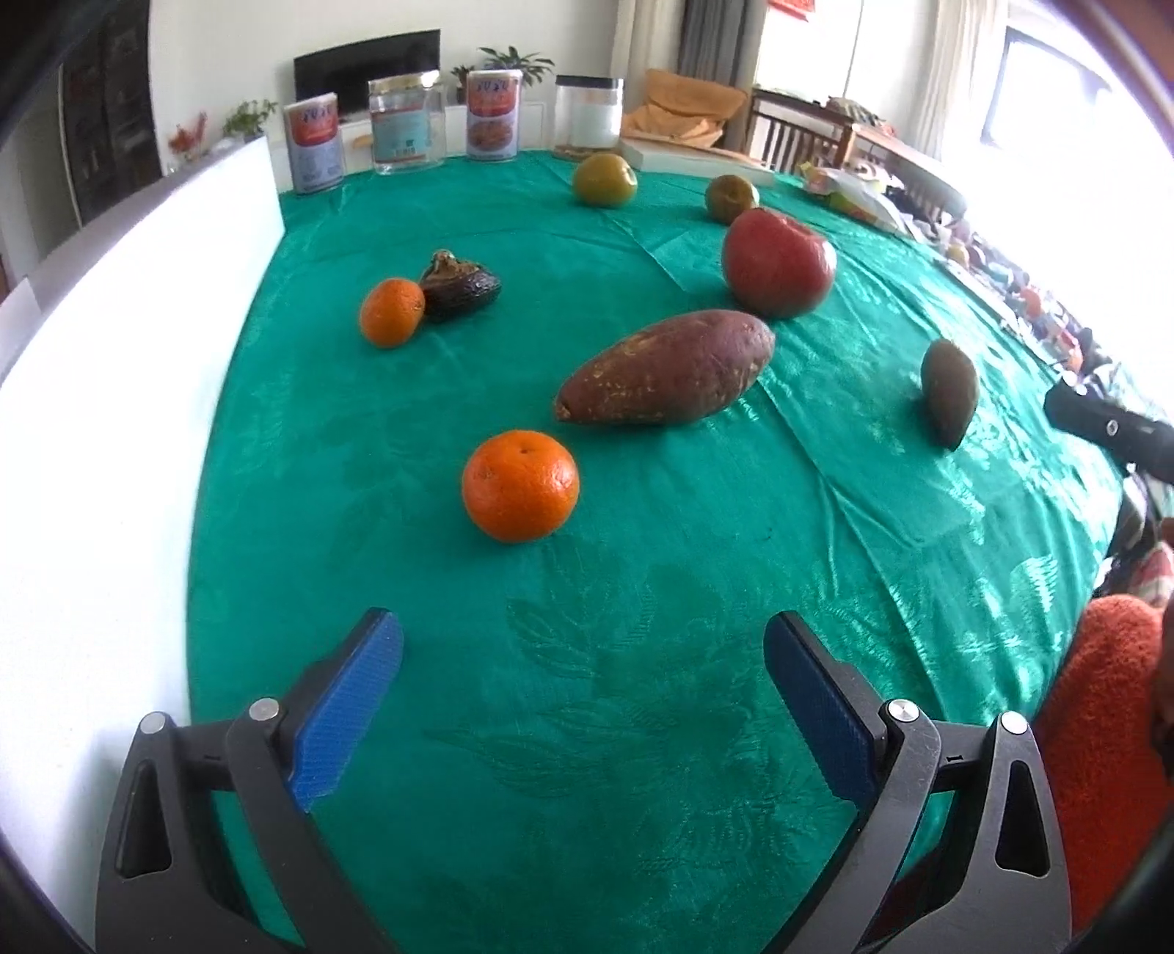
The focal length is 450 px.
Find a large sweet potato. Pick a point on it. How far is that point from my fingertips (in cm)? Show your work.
Where the fingertips would meet: at (580, 602), depth ≈ 13.1 cm
Large sweet potato: at (674, 372), depth ≈ 14.7 cm
Forward = object depth - fingertip depth = 14.7 - 13.1 = 1.6 cm
Right of the fingertips ≈ 3.2 cm
Down from the fingertips ≈ -7.3 cm
Total distance = √(forward² + right² + down²) = √(1.6² + 3.2² + (-7.3)²) = 8.1 cm
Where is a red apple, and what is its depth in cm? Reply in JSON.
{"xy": [780, 266], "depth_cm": 20.0}
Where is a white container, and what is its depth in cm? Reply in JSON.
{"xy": [588, 104], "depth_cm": 38.9}
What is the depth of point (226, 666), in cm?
9.6
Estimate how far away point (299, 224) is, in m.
0.301
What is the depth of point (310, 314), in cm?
20.5
